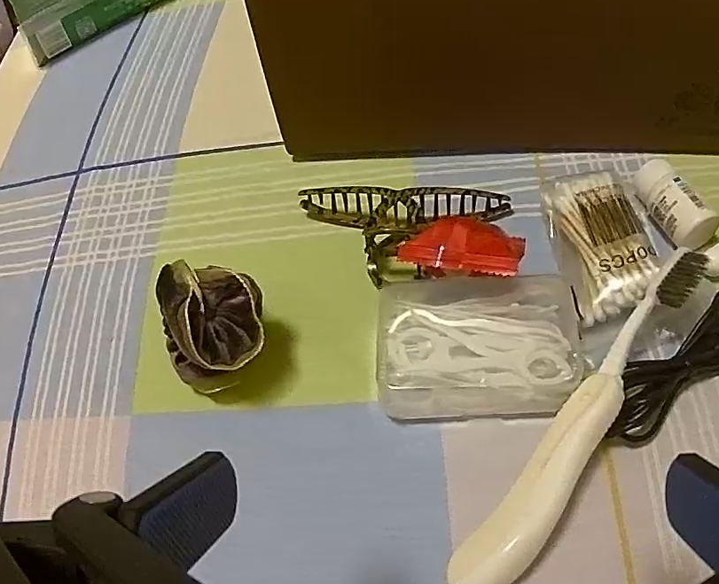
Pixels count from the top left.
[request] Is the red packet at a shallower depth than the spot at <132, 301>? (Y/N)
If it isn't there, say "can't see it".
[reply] Y
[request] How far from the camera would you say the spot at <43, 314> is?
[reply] 0.331 m
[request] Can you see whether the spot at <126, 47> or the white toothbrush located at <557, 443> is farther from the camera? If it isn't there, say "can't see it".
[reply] the spot at <126, 47>
